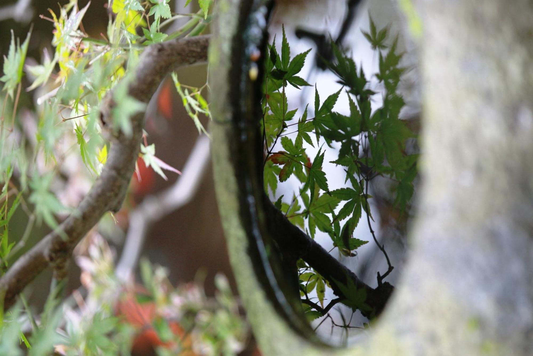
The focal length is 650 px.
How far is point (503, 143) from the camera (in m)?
0.34
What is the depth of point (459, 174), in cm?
34.8
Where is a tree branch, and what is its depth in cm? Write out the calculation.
Pixel: (163, 206)
Opposite edges: (115, 272), (209, 140)
Span in pixels = √((209 - 115)² + (272 - 140)²) = 162 px
True span ≈ 25.0 cm
Distance from the camera = focal length · true span / span in pixels = 650 · 25.0 / 162 = 100.3 cm
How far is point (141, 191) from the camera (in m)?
1.02
